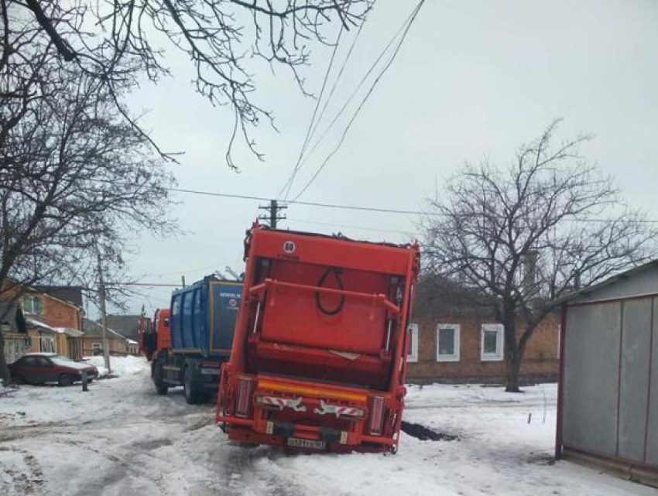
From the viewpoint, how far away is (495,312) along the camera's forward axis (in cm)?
2470

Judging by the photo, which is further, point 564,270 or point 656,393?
point 564,270

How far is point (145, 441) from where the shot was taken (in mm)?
12102

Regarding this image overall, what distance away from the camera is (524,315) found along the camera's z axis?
24.2 metres

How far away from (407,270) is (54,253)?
1635cm

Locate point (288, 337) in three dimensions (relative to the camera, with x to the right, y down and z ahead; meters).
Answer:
(-0.58, 1.28, 9.81)

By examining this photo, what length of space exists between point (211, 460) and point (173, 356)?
40.9ft

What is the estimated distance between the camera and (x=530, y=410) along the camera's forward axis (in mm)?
18766

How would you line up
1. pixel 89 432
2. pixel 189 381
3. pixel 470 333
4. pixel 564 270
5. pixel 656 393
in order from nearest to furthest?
pixel 656 393 → pixel 89 432 → pixel 189 381 → pixel 564 270 → pixel 470 333

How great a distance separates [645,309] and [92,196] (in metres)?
16.9

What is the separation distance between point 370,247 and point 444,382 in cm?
2434

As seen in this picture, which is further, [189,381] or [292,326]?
[189,381]

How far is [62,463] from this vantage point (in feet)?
31.9

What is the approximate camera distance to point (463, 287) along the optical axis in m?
23.6

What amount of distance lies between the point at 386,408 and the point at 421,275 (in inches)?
572

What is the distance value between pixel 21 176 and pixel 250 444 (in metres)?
5.23

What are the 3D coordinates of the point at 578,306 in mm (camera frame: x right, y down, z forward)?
(3927, 913, 10797)

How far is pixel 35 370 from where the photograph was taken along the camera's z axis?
30.3 m

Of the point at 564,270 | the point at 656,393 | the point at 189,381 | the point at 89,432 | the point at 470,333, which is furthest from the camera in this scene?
the point at 470,333

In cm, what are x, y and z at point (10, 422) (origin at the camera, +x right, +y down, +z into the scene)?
(-756, 413, 1628)

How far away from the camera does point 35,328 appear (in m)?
48.3

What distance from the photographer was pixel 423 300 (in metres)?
24.7

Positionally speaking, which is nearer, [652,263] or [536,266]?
[652,263]
